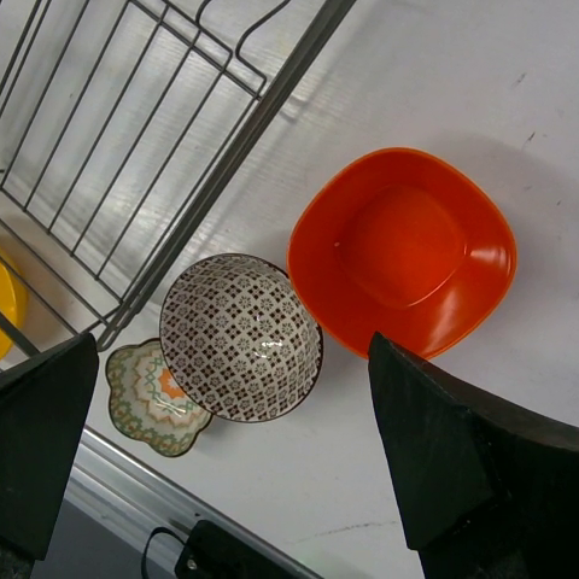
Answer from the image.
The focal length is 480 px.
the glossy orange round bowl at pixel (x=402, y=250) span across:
0.111 meters
